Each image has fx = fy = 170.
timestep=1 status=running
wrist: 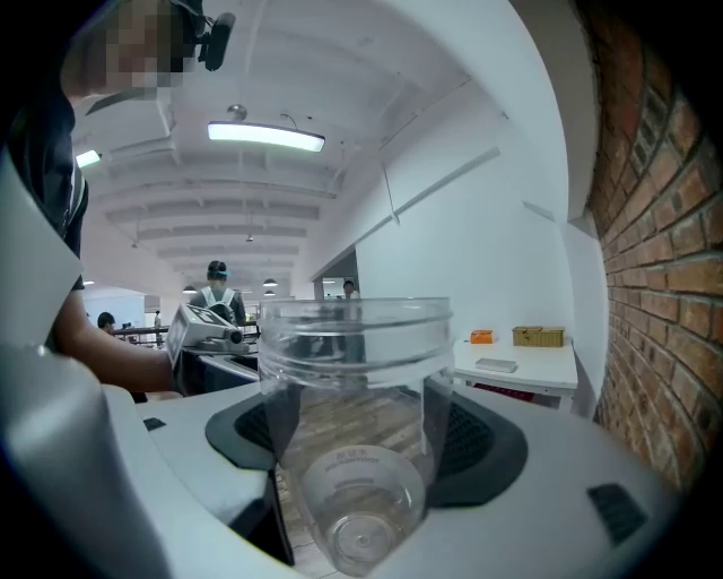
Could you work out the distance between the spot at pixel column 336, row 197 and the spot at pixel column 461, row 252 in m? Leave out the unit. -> 2.8
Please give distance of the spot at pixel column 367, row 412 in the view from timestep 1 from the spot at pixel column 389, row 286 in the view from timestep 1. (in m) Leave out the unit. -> 2.0
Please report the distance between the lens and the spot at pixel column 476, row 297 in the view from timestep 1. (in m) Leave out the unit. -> 1.2
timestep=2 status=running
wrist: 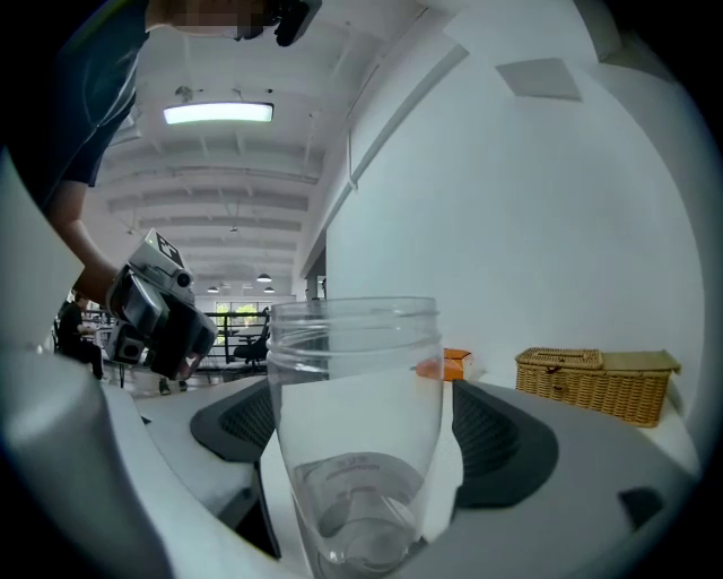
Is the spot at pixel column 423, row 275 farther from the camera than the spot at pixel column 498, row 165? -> yes
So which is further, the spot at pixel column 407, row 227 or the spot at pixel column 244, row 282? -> spot at pixel column 244, row 282
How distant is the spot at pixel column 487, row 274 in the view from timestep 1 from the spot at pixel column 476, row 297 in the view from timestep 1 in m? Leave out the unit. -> 0.2
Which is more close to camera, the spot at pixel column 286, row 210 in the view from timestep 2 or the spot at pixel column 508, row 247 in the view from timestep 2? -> spot at pixel column 508, row 247 in the view from timestep 2
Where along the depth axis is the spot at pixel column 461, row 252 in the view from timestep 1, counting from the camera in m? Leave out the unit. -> 1.2
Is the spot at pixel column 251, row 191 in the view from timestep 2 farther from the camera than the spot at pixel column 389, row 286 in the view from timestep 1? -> yes
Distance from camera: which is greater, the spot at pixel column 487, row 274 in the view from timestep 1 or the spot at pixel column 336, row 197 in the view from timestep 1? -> spot at pixel column 336, row 197 in the view from timestep 1
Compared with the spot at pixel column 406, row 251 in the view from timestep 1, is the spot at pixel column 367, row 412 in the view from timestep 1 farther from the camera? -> no
